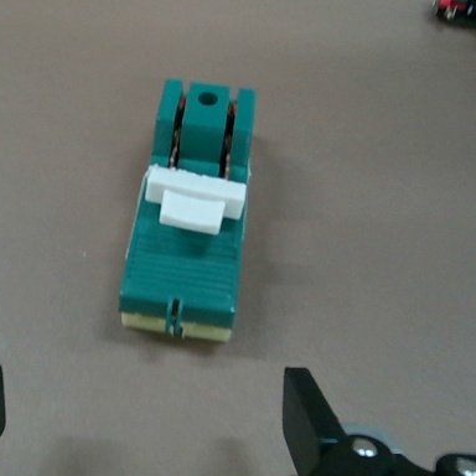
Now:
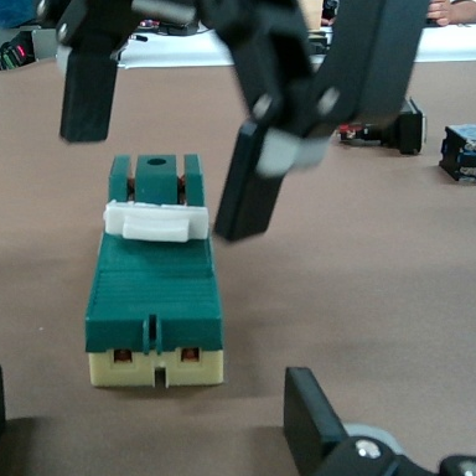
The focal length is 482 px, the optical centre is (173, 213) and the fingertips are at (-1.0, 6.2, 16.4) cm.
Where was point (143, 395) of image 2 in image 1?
[163, 341]
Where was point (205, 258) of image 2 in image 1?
[235, 235]
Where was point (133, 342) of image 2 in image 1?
[157, 314]
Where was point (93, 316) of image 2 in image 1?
[126, 290]
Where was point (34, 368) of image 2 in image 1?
[75, 298]
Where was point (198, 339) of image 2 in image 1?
[213, 320]
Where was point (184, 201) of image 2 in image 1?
[226, 168]
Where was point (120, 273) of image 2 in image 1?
[155, 241]
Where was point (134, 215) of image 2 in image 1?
[174, 189]
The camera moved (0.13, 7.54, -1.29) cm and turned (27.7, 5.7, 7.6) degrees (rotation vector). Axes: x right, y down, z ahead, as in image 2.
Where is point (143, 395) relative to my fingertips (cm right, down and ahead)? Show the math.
Same point in image 1: (163, 341)
Lens distortion: small
Without the rotation = (163, 341) rotated by (-27.7, -5.7, -7.6) degrees = (145, 661)
Parallax in y = 661 − 395 = 266 px
Pixels from centre = 661 − 213 = 448 px
Depth = (focal length × move down − pixels from centre × move ahead) ÷ parallax = (482 × 7.54 − 448 × (-1.29)) ÷ 266 = (3634.28 − (-577.92)) ÷ 266 = 4212.2 ÷ 266 = 15.8 cm
Right of the camera = (x − centre x) × depth ÷ focal length = (143 − 173) × 15.8 ÷ 482 = -1.0 cm
Down from the camera = (y − centre y) × depth ÷ focal length = (395 − 213) × 15.8 ÷ 482 = 6.0 cm
Offset = (right, down, depth) − fingertips = (-1.0, 6.0, 15.8) − (-1.0, 6.2, 16.4) = (0.0, -0.2, -0.6) cm
Would closing now pinch that exact spot? yes
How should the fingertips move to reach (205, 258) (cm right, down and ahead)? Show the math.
Same point in image 1: (235, 235)
Lens distortion: small
Without the rotation = (235, 235) rotated by (-27.7, -5.7, -7.6) degrees = (211, 486)
Parallax in y = 486 − 258 = 228 px
Pixels from centre = 486 − 213 = 273 px
Depth = (focal length × move down − pixels from centre × move ahead) ÷ parallax = (482 × 7.54 − 273 × (-1.29)) ÷ 228 = (3634.28 − (-352.17)) ÷ 228 = 3986.45 ÷ 228 = 17.5 cm
Right of the camera = (x − centre x) × depth ÷ focal length = (205 − 173) × 17.5 ÷ 482 = 1.2 cm
Down from the camera = (y − centre y) × depth ÷ focal length = (258 − 213) × 17.5 ÷ 482 = 1.6 cm
Offset = (right, down, depth) − fingertips = (1.2, 1.6, 17.5) − (-1.0, 6.2, 16.4) = (2.2, -4.6, 1.1) cm
Would closing now pinch that exact spot? no
